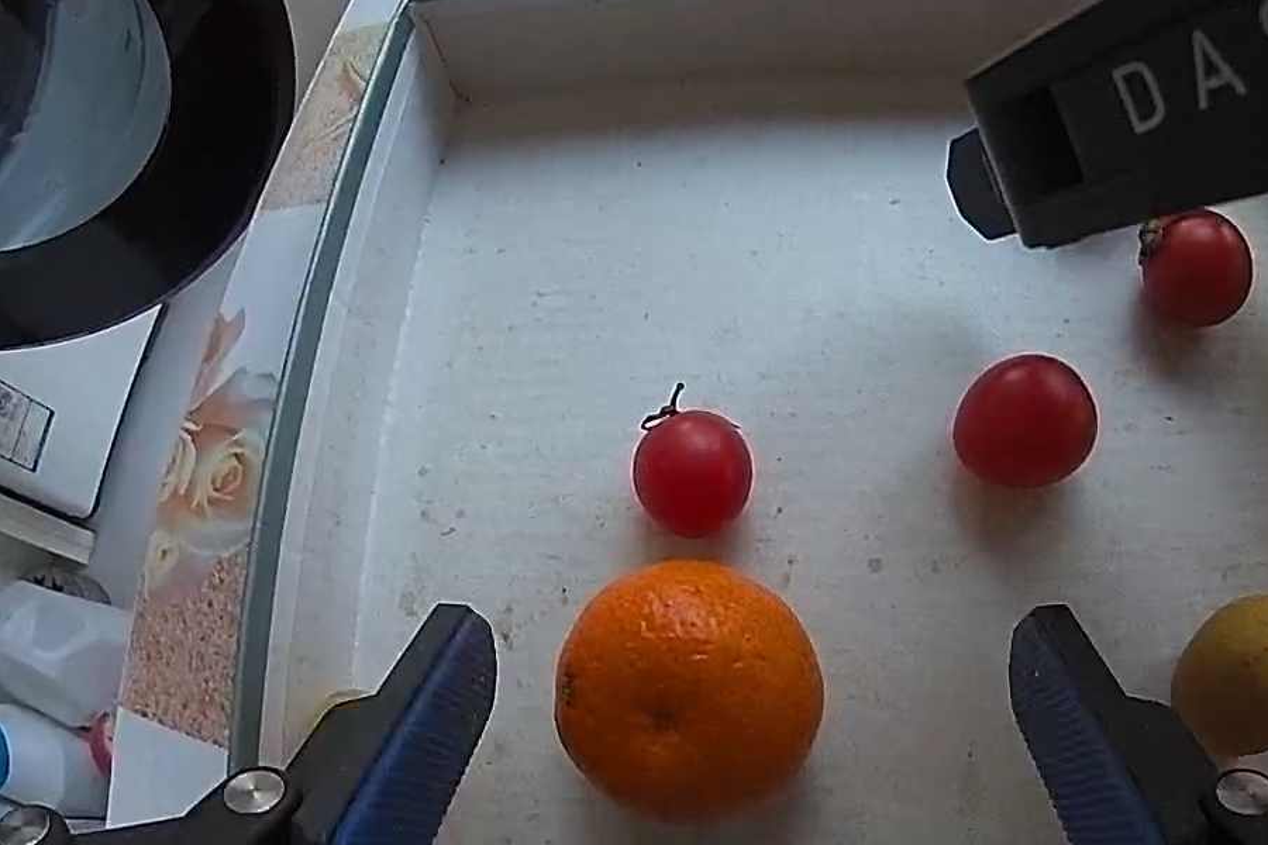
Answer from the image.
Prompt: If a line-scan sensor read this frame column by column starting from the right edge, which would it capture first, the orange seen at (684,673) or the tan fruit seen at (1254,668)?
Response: The tan fruit

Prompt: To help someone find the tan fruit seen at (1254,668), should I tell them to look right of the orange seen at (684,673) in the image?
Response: Yes

